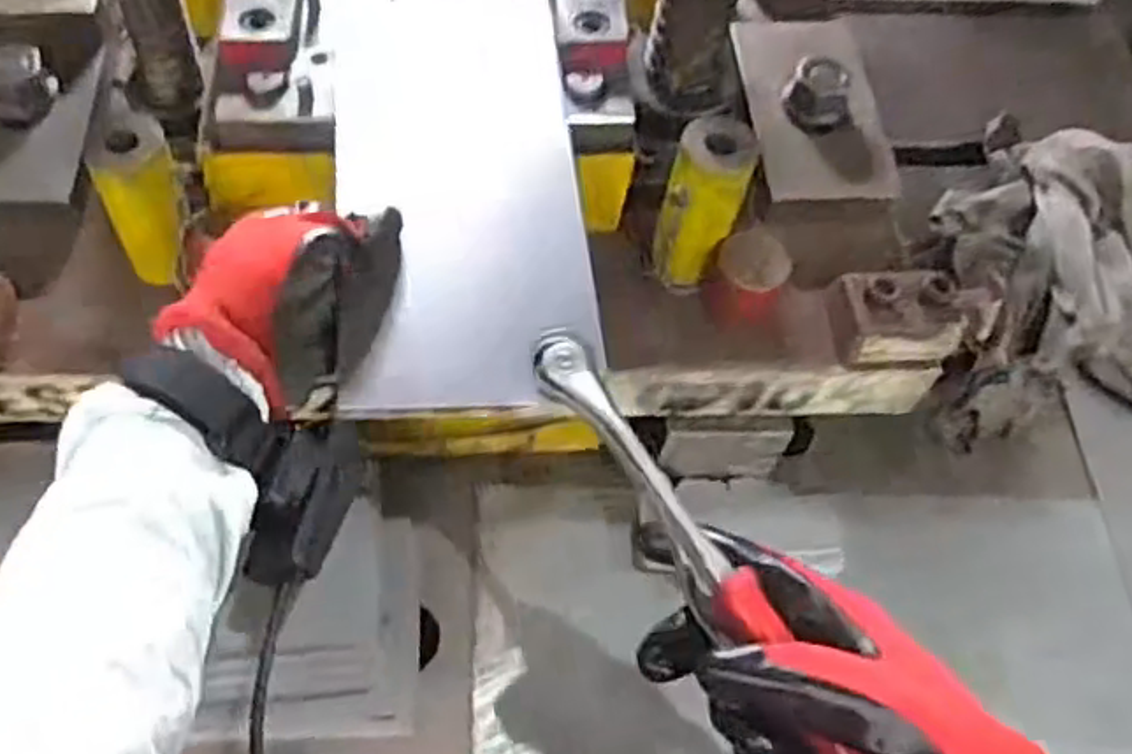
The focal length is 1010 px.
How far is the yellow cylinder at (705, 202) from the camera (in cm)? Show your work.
Edges: (729, 115), (670, 290)
Real size ≈ 10.1 cm
Size in the image = √((729 − 670)² + (290 − 115)²) = 185 px
Distance = focal length × real size ÷ size in the image = 1010 × 10.1 ÷ 185 = 55.1 cm
